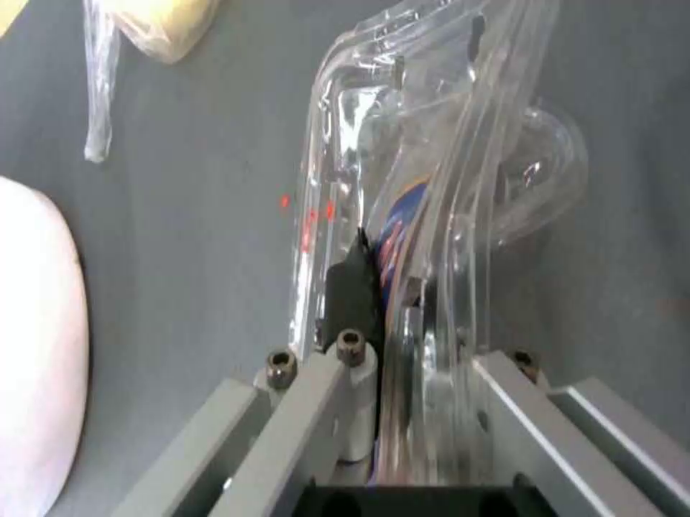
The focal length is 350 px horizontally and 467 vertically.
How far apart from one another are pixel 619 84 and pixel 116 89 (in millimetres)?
262

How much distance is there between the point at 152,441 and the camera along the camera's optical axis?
7.71 inches

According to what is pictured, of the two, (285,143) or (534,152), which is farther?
(285,143)

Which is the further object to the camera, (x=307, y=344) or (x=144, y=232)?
(x=144, y=232)

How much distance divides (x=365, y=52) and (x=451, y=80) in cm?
3.7

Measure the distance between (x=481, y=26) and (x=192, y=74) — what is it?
151 millimetres

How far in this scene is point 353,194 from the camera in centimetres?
13.7

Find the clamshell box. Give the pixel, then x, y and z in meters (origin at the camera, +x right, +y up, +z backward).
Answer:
(431, 143), at (0.031, 0.030, -0.123)

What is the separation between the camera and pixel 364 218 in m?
0.134

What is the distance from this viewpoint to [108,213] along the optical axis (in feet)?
0.725

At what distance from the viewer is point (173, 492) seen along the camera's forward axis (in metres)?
0.060

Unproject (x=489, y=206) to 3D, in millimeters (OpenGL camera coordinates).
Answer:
(49, 13, -117)

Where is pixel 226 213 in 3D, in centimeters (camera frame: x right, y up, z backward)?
(-6.1, 1.7, -17.9)

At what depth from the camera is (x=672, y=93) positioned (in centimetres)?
10.7

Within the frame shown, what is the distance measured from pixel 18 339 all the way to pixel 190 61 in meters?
0.149

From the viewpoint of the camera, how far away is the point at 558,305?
0.117m

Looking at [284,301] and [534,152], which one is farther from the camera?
[284,301]

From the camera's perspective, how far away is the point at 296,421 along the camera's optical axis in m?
0.071
